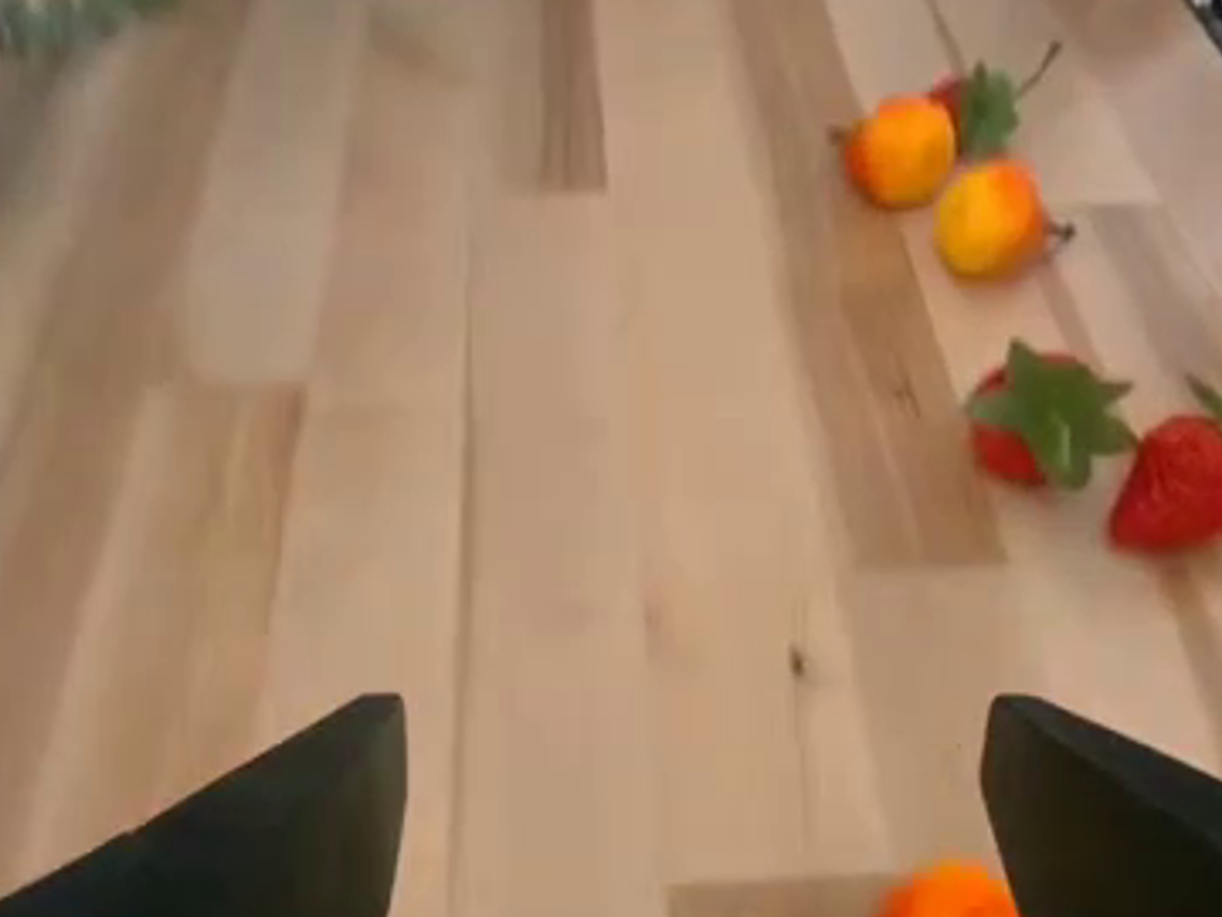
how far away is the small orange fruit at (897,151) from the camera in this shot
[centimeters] 33.2
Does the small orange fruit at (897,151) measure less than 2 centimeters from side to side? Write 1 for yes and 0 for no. 0
